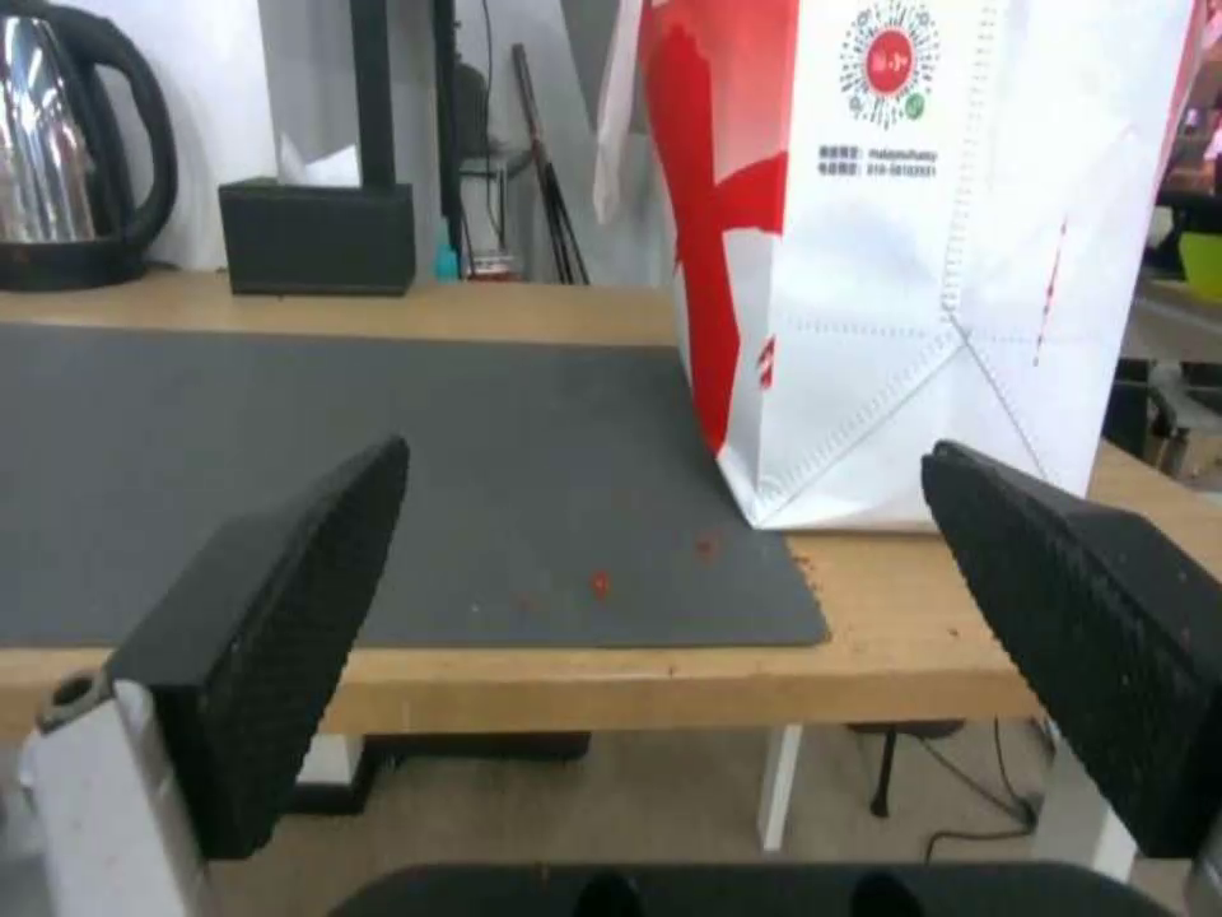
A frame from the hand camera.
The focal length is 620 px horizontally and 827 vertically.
how long the black tissue box in real life
a) 11.5 cm
b) 21.4 cm
-> b) 21.4 cm
